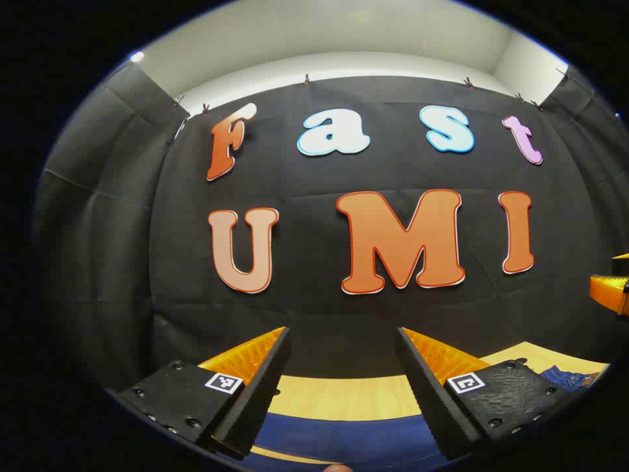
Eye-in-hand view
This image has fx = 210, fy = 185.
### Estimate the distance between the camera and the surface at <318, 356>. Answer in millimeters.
638

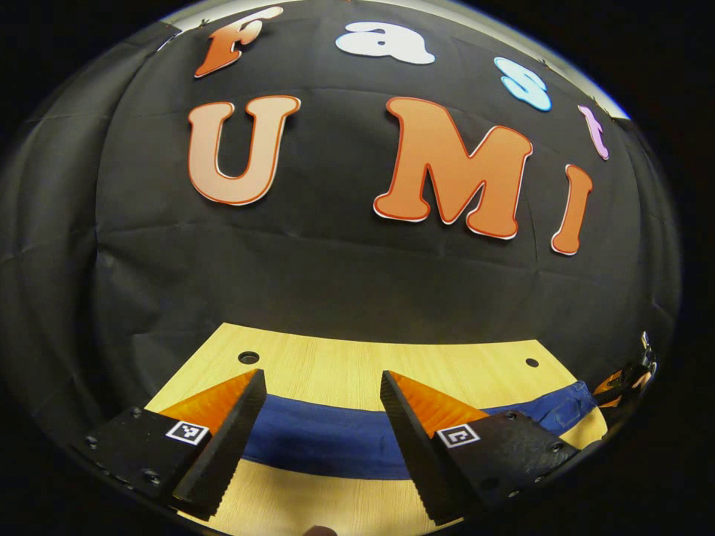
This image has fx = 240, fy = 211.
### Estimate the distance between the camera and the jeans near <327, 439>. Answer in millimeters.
324

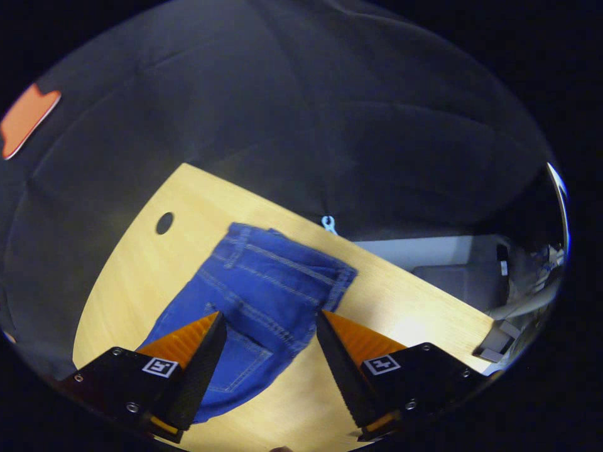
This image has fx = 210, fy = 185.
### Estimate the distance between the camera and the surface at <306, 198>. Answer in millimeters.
665

